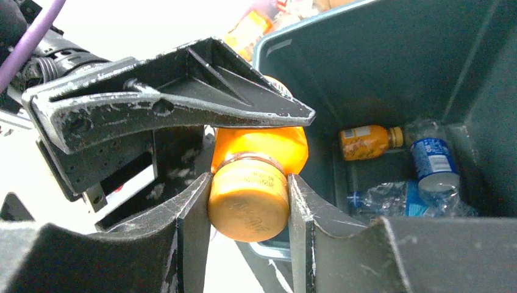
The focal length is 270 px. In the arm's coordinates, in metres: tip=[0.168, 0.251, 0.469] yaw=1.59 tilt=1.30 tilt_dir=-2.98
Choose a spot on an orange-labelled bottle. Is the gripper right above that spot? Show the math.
Orange-labelled bottle: at (259, 155)
Where the gripper would land: (253, 178)
Offset right in the picture: about 0.011 m
Offset up in the picture: about 0.008 m
Picture right, in the arm's axes = (cos(yaw), sin(yaw)) = (cos(1.59), sin(1.59)) = (-0.019, 1.000)
Picture up, in the arm's axes = (-sin(yaw), cos(yaw)) = (-1.000, -0.019)
Move = offset right * picture right + offset up * picture up = 0.011 * (-0.019, 1.000) + 0.008 * (-1.000, -0.019) = (-0.008, 0.011) m
New position = tip + move = (0.168, 0.251) + (-0.008, 0.011) = (0.160, 0.262) m
Length of the move = sqrt((-0.008)^2 + 0.011^2) = 0.014 m
Lined up (within 0.02 m)? 0.014 < 0.02, so yes
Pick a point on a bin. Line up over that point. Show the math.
Bin: at (388, 62)
Where the gripper would land: (253, 178)
Offset right in the picture: about 0.092 m
Offset up in the picture: about 0.215 m
Picture right, in the arm's axes = (cos(yaw), sin(yaw)) = (cos(1.59), sin(1.59)) = (-0.019, 1.000)
Picture up, in the arm's axes = (-sin(yaw), cos(yaw)) = (-1.000, -0.019)
Move = offset right * picture right + offset up * picture up = 0.092 * (-0.019, 1.000) + 0.215 * (-1.000, -0.019) = (-0.217, 0.088) m
New position = tip + move = (0.168, 0.251) + (-0.217, 0.088) = (-0.049, 0.339) m
Length of the move = sqrt((-0.217)^2 + 0.088^2) = 0.234 m
Lined up to begin with (within 0.02 m)? 0.234 >= 0.02, so no
